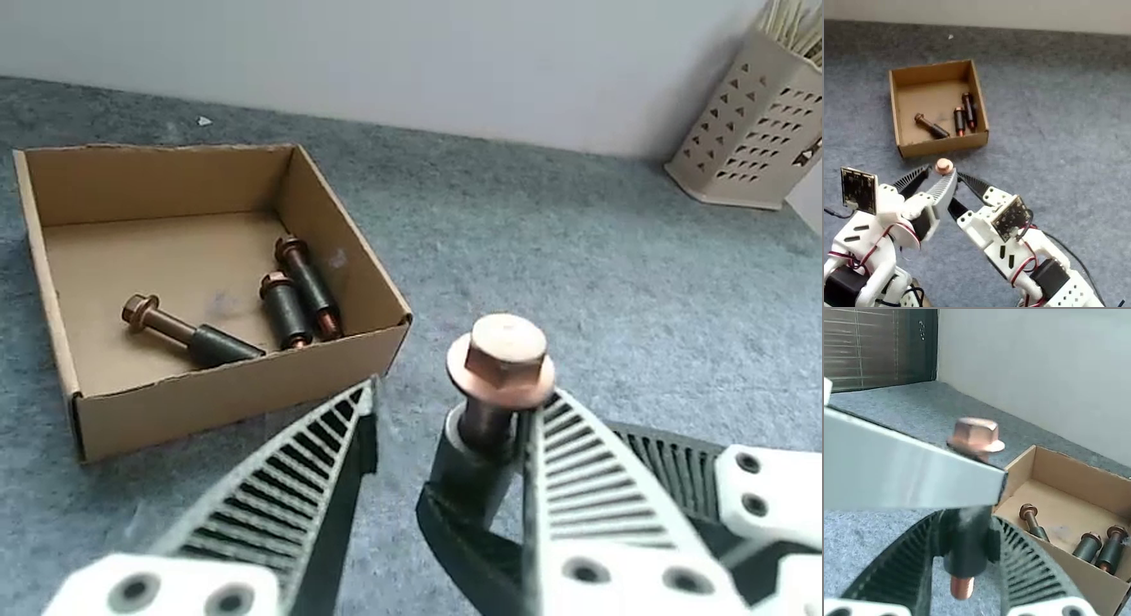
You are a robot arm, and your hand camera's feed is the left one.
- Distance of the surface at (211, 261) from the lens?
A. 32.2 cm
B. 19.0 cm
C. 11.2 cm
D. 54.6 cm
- A
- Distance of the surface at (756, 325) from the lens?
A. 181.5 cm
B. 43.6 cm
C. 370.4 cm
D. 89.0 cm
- B
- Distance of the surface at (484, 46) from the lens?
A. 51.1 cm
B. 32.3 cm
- A
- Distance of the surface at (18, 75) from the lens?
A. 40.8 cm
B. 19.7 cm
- A
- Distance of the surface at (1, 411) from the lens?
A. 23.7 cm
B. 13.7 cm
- A
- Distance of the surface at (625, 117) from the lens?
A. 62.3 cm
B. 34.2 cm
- A
